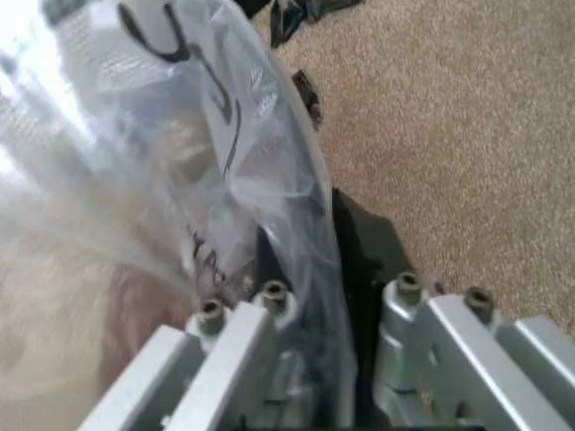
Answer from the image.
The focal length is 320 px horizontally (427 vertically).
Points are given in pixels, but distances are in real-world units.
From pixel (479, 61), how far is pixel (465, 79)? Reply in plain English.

Close to 18 mm.

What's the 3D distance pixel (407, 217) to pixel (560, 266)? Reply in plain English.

The distance is about 123 mm.

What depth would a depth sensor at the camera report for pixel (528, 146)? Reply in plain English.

The depth is 289 mm.

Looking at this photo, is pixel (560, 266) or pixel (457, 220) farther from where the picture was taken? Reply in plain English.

Farther: pixel (457, 220)

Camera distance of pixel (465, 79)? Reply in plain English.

Maybe 326 mm.

